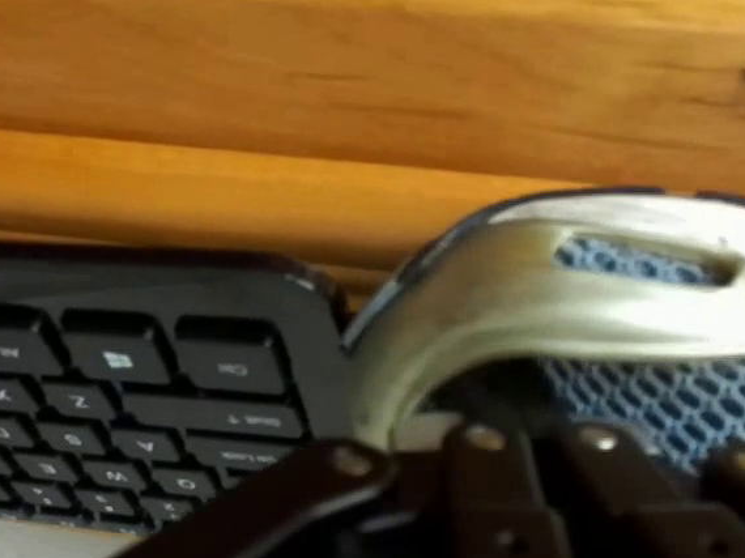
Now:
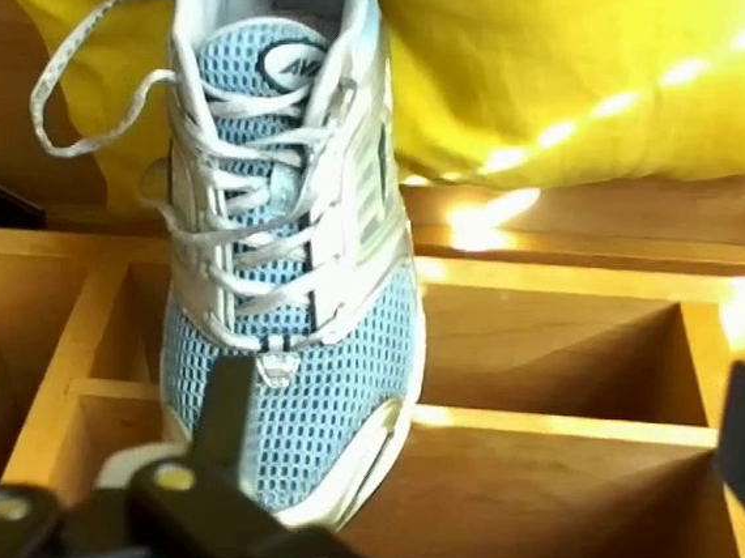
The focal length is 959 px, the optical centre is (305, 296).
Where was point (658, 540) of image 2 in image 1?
out of view
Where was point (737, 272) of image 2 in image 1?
out of view
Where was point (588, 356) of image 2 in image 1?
out of view
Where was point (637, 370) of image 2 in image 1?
out of view
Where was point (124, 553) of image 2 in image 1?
on the gripper
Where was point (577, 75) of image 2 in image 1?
out of view
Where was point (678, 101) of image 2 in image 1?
out of view
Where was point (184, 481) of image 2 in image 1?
on the gripper
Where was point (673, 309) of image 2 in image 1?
out of view
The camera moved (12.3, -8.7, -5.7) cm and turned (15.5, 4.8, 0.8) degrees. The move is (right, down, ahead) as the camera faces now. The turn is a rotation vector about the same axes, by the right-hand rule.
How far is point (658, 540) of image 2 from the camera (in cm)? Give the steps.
Match in image 1: out of view, so can't triangulate
Depth: about 41.8 cm
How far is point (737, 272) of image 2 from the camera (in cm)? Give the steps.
Match in image 1: out of view, so can't triangulate
Depth: about 60.7 cm
